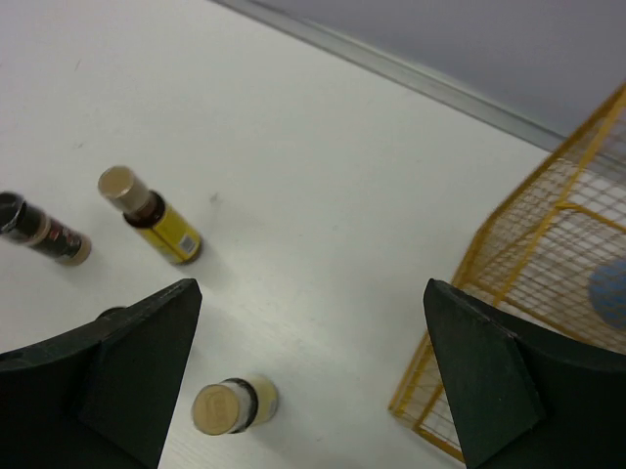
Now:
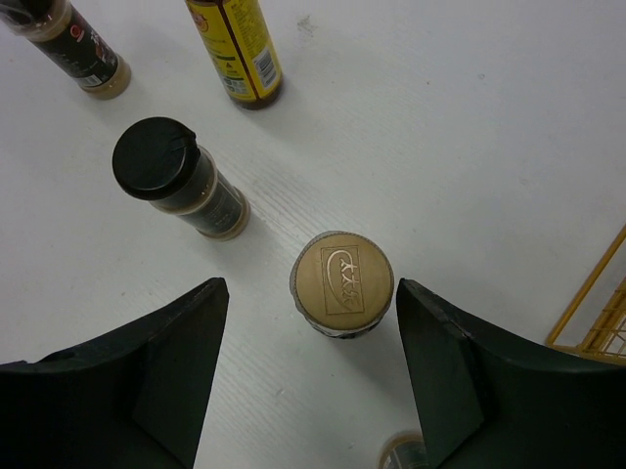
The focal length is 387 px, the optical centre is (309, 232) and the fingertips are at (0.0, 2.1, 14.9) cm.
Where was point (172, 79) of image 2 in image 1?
[123, 246]
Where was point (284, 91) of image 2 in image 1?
[203, 250]
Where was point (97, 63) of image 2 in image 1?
[67, 248]
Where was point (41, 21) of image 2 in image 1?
[32, 236]
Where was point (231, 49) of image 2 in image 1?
[161, 243]
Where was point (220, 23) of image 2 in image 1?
[153, 236]
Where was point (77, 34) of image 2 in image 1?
[54, 236]
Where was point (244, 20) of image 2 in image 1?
[167, 229]
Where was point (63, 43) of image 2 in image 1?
[45, 243]
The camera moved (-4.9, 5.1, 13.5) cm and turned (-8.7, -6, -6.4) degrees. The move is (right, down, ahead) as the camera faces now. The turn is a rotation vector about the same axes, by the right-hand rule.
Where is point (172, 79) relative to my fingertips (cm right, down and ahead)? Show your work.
In image 1: (123, 246)
Lens distortion: small
Without the rotation = (123, 246) rotated by (8.7, 6, 6.4) degrees = (172, 170)
Parallax in y = 170 - 79 = 91 px
Pixels from centre = 170 - 232 = -62 px
Depth = (focal length · move down - pixels from centre · move ahead) / parallax = (387 · 5.1 - (-62) · 13.5) / 91 = (1973.7 - (-837)) / 91 = 2810.7 / 91 = 30.9 cm
Right of the camera ≈ -11.0 cm
Down from the camera ≈ -12.4 cm
From the fingertips = (right, down, depth) - fingertips = (-11.0, -12.4, 30.9) - (0.0, 2.1, 14.9) = (-11.0, -14.5, 16.0) cm
Between the fingers? no
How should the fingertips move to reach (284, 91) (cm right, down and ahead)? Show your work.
In image 1: (203, 250)
Lens distortion: small
Without the rotation = (203, 250) rotated by (8.7, 6, 6.4) degrees = (247, 182)
Parallax in y = 182 - 91 = 91 px
Pixels from centre = 182 - 232 = -50 px
Depth = (focal length · move down - pixels from centre · move ahead) / parallax = (387 · 5.1 - (-50) · 13.5) / 91 = (1973.7 - (-675)) / 91 = 2648.7 / 91 = 29.1 cm
Right of the camera = (x - centre x) · depth / focal length = (284 - 309) · 29.1 / 387 = -1.9 cm
Down from the camera = (y - centre y) · depth / focal length = (91 - 232) · 29.1 / 387 = -10.6 cm
From the fingertips = (right, down, depth) - fingertips = (-1.9, -10.6, 29.1) - (0.0, 2.1, 14.9) = (-1.9, -12.7, 14.2) cm
Between the fingers? no
